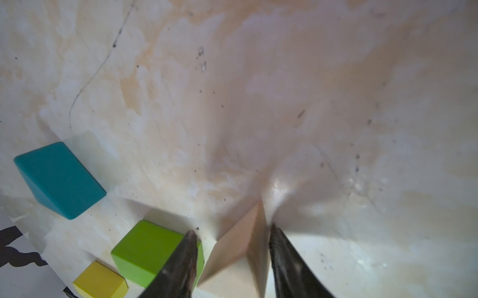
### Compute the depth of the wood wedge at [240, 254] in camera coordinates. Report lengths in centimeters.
7.8

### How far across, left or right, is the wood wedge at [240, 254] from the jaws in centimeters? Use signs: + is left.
-0.3

